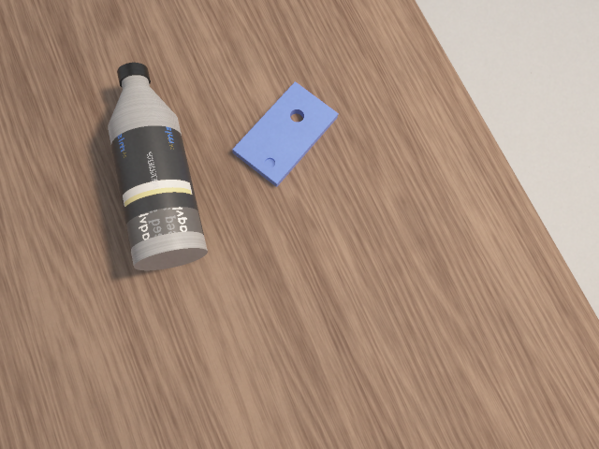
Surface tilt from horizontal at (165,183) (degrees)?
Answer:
21
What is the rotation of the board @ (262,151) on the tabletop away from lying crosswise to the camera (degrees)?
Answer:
51
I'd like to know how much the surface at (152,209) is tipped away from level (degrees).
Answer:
5
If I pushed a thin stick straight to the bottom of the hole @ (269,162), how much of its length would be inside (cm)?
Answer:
0.3
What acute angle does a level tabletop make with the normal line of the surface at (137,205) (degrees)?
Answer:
62
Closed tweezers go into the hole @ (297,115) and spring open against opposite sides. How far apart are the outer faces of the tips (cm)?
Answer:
1.5
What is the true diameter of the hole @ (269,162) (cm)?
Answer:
1.1
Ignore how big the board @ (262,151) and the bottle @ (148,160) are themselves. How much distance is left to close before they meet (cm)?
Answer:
4.8
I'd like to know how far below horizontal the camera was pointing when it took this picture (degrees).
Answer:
74
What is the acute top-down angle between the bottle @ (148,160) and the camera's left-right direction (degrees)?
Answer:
75
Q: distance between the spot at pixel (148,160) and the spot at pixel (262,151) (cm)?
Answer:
12.0
